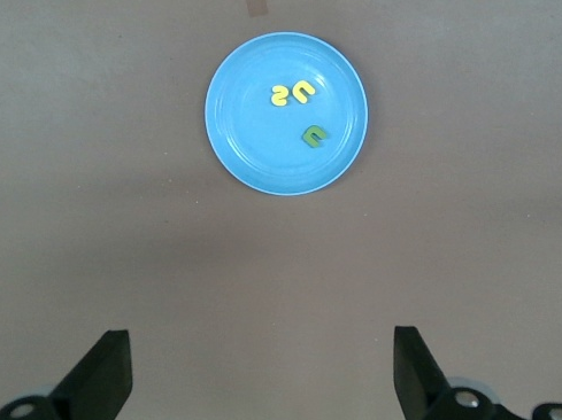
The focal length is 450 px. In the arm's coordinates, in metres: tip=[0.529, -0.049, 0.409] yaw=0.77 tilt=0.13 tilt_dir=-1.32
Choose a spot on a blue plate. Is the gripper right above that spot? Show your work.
Blue plate: at (285, 147)
Spot straight below the gripper: (306, 154)
Error right in the picture ~ -0.026 m
Error up in the picture ~ 0.009 m
Picture right, in the arm's axes = (cos(yaw), sin(yaw)) = (cos(0.77), sin(0.77)) = (0.718, 0.696)
Picture up, in the arm's axes = (-sin(yaw), cos(yaw)) = (-0.696, 0.718)
Move = error right * picture right + error up * picture up = -0.026 * (0.718, 0.696) + 0.009 * (-0.696, 0.718) = (-0.025, -0.012) m
Target = tip + move = (0.529, -0.049) + (-0.025, -0.012) = (0.504, -0.061) m
Length of the move = sqrt((-0.025)**2 + (-0.012)**2) = 0.028 m
Lined up (within 0.02 m)? 0.028 >= 0.02, so no
